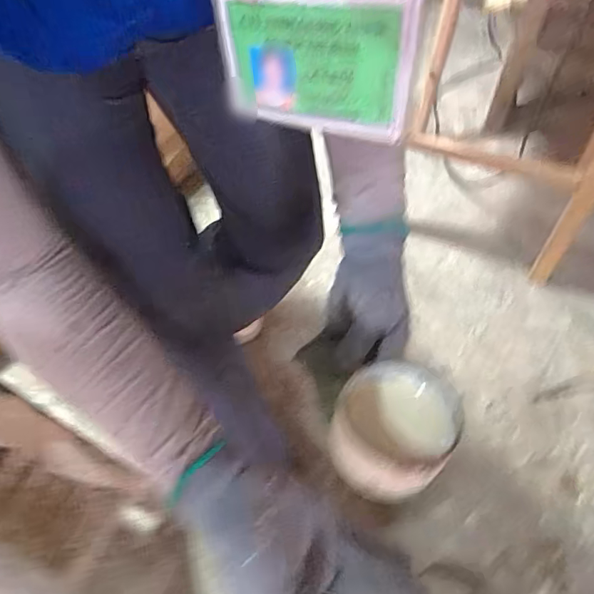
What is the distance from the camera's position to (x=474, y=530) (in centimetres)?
72.7

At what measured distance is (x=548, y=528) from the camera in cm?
72.4

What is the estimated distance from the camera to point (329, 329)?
1.423 ft

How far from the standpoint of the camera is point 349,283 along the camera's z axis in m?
0.422

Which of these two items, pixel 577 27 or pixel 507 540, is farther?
pixel 577 27

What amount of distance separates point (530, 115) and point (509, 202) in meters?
0.230

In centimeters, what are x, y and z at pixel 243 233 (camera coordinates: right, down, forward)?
(-7.6, -8.2, 63.4)

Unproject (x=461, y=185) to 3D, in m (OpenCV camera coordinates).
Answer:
(0.378, -0.257, 1.206)

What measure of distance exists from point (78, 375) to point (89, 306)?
1.87 inches

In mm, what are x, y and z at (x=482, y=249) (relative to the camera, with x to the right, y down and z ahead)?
(390, -95, 1088)

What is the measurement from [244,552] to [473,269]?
910 mm

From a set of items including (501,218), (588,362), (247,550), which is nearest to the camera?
(247,550)

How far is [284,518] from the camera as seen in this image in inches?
11.30

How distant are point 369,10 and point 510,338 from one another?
850mm

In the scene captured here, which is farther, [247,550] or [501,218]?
[501,218]

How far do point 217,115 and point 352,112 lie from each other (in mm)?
345

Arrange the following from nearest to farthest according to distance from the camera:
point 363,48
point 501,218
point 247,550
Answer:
point 363,48 → point 247,550 → point 501,218

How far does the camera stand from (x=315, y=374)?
1.335 ft

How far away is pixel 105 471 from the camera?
487 mm

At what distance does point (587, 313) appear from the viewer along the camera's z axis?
3.292ft

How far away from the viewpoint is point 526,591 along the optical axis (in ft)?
2.192

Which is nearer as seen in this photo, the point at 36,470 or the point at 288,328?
the point at 36,470

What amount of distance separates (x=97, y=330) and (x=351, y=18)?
0.732 feet
